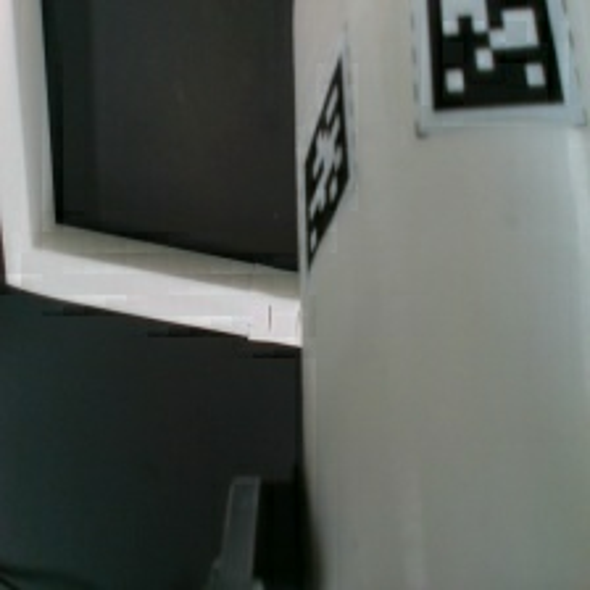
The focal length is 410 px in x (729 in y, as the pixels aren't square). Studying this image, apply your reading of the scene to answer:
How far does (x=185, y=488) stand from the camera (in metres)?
0.37

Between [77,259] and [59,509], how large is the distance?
0.15 metres

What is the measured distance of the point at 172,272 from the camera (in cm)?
30.7

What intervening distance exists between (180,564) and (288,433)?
0.13m

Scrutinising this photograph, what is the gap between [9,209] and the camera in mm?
292

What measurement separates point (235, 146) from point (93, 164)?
103mm

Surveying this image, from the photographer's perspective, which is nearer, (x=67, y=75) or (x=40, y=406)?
(x=67, y=75)

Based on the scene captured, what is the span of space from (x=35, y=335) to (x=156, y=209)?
0.394ft

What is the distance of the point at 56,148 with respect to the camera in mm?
300

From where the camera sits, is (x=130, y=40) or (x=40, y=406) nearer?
(x=130, y=40)

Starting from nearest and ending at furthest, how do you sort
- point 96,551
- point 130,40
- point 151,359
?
point 130,40, point 151,359, point 96,551

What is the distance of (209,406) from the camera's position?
34.9 cm

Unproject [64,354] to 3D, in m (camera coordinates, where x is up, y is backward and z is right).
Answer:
(-0.029, -0.338, -0.190)

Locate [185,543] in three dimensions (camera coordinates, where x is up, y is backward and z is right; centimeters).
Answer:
(-13.1, -38.2, -10.4)

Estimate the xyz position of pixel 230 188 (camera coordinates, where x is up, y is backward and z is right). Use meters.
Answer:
(0.042, -0.306, -0.051)

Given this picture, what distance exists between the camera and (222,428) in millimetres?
353

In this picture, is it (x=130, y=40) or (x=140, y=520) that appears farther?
(x=140, y=520)

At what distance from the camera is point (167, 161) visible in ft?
0.99

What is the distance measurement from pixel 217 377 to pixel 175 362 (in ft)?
0.11

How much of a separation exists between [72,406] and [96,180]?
117mm

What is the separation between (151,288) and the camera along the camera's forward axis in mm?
307

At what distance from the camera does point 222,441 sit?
0.36 metres

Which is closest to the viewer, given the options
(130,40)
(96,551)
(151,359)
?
(130,40)
